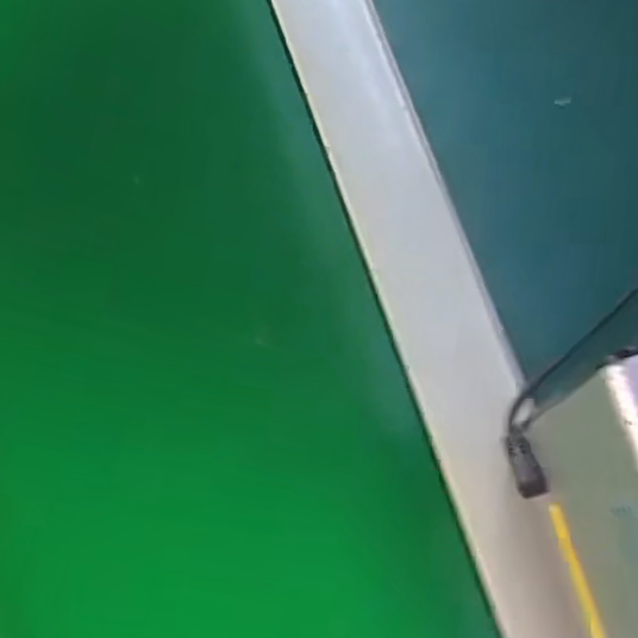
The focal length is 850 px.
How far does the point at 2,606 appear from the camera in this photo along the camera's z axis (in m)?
0.694

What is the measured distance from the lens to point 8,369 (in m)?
0.774

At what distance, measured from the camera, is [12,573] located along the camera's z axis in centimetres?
70.9

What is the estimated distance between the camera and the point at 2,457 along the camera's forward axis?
2.452 feet

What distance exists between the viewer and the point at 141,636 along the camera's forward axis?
699 mm

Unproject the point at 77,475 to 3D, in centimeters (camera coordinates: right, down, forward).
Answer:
(-20.2, 13.3, 76.2)

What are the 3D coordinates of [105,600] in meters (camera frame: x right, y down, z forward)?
(-0.171, 0.229, 0.727)

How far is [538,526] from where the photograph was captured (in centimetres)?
31.5

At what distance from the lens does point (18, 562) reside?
71.4 cm

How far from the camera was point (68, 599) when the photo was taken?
708 mm

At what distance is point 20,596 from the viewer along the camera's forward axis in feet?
2.294
